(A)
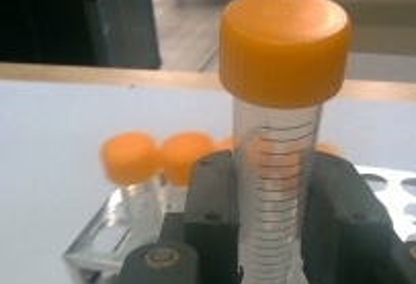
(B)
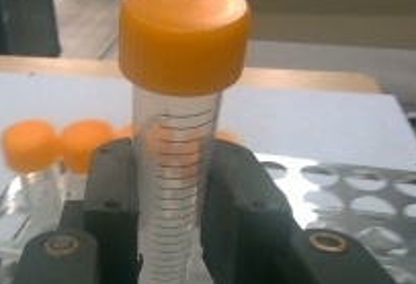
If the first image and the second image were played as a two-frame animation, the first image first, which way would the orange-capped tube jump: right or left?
left

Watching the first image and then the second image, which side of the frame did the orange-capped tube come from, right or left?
right

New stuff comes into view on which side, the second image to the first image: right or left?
left

